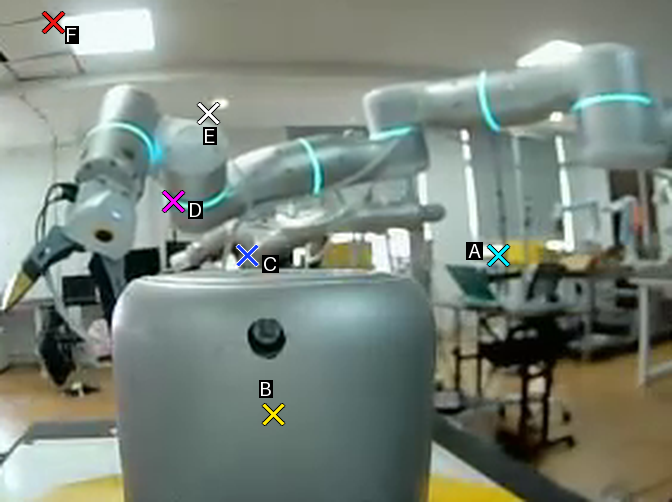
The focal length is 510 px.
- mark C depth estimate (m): 1.8
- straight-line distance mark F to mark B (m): 3.5
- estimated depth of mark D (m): 0.7
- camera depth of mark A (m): 4.9
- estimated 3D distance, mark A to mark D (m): 4.6
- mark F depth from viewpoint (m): 2.6
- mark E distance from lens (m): 4.6
